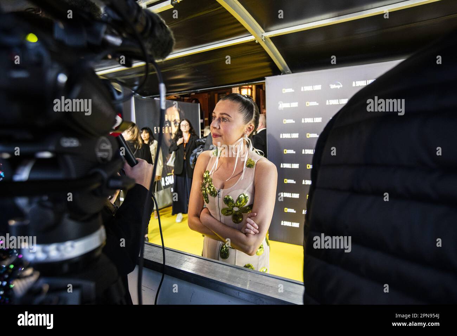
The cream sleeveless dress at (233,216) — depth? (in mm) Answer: Close to 1384 millimeters.
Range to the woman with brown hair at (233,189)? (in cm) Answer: I'd estimate 140.7 centimeters.
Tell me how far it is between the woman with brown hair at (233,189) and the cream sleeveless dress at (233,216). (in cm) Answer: roughly 12.9 centimeters
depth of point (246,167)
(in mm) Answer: About 1457 millimeters from the camera.
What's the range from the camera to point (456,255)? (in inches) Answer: Roughly 18.9 inches.
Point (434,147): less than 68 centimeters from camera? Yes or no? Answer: Yes.
